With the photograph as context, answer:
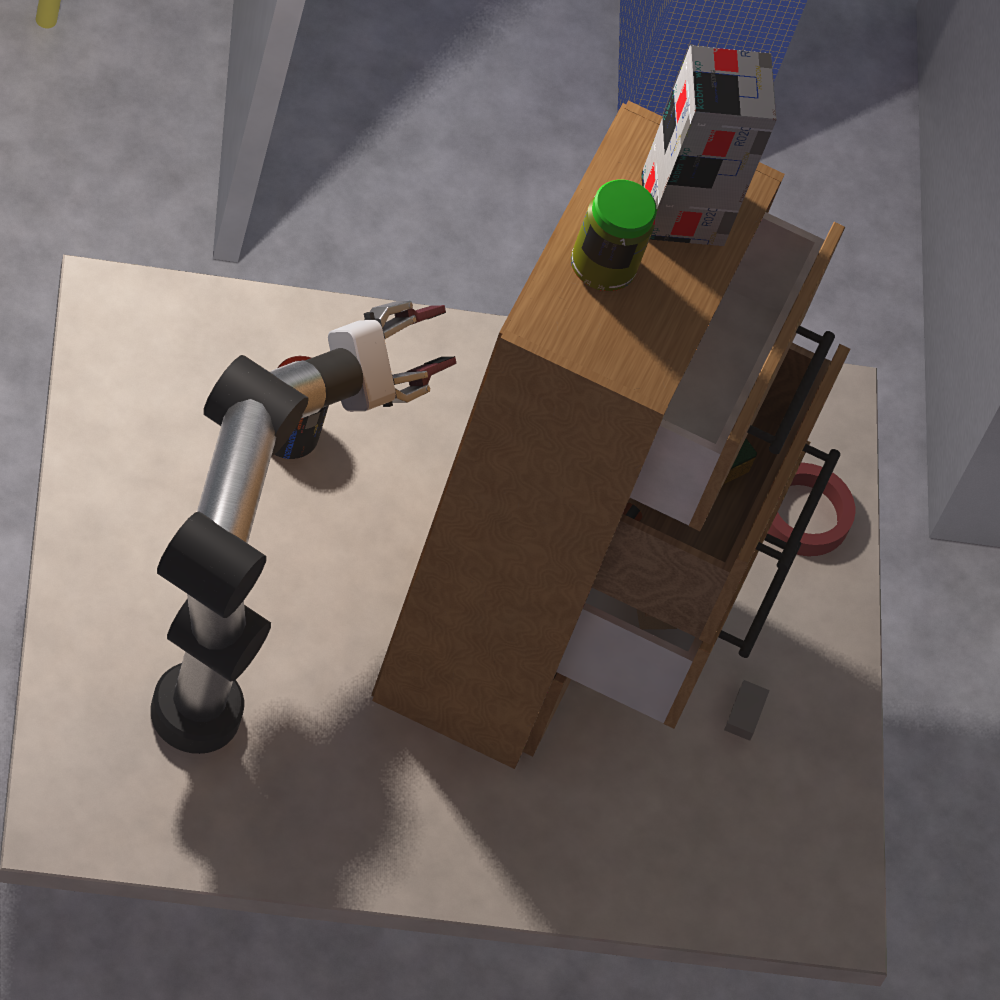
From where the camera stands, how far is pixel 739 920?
14.869 feet

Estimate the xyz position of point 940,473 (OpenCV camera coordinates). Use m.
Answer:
(0.558, -0.034, 5.646)

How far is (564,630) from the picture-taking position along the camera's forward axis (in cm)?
434.1

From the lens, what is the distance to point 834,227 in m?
4.176

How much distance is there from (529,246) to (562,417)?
1728mm

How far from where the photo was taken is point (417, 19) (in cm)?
594.3

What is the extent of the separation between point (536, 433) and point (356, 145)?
1765mm

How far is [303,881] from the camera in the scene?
175.50 inches

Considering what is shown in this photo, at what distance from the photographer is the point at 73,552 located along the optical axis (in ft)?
15.110

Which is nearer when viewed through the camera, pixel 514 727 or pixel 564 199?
pixel 514 727

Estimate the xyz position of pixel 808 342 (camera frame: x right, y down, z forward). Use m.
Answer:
(0.401, -0.205, 5.790)

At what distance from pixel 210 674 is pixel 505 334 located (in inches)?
22.87

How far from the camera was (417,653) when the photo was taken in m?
4.479

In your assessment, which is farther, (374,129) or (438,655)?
(374,129)

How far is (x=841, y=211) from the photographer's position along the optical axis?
5914 mm

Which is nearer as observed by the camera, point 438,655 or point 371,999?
point 438,655

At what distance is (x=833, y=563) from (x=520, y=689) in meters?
0.488
